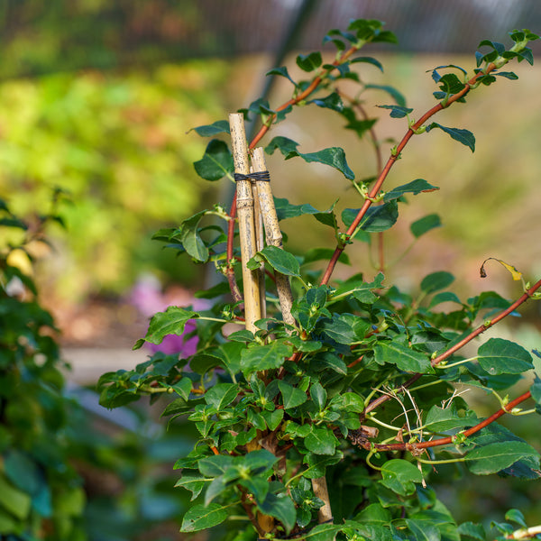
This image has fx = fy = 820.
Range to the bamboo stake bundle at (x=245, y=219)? 53.2 centimetres
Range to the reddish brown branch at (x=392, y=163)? 49.9 centimetres
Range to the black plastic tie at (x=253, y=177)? 53.4 centimetres
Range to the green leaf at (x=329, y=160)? 51.4 centimetres
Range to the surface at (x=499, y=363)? 49.4 centimetres
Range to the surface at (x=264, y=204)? 53.0 centimetres
